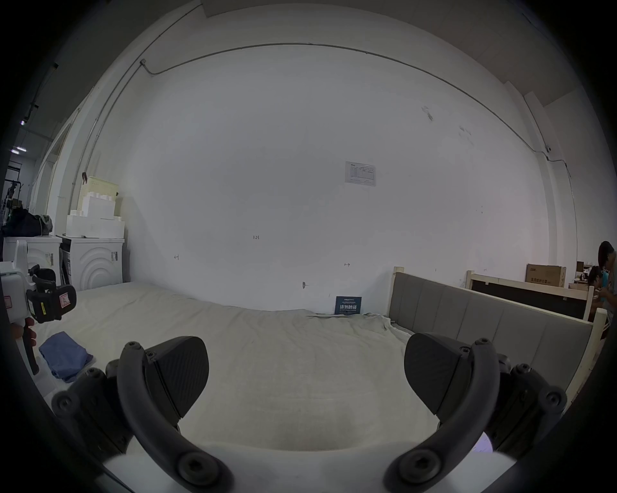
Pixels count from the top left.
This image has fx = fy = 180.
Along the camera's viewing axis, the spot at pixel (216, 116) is 115.1 centimetres out.
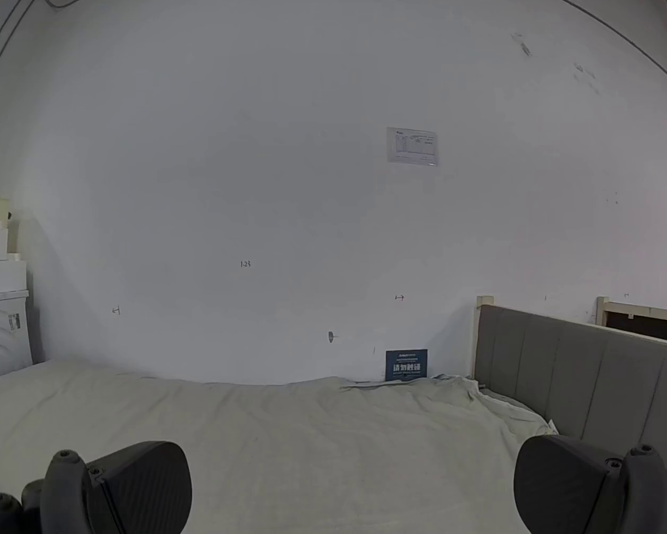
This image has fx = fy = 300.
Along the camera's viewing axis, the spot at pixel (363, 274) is 117.0 centimetres out.
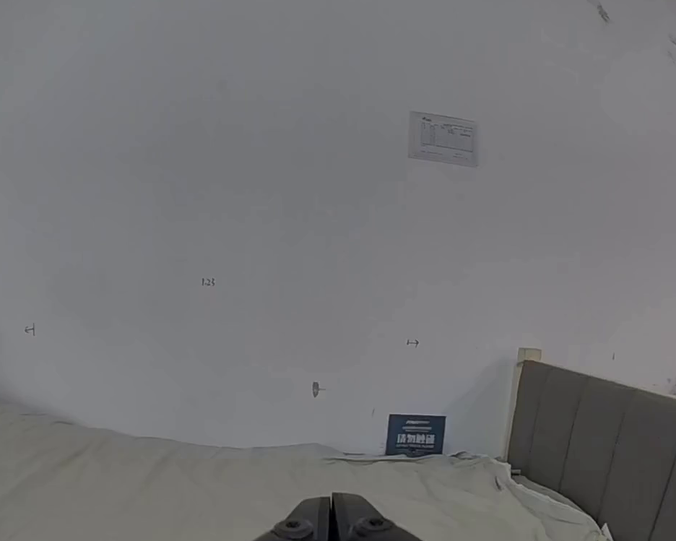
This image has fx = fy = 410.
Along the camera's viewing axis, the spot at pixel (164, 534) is 54.9 centimetres out.
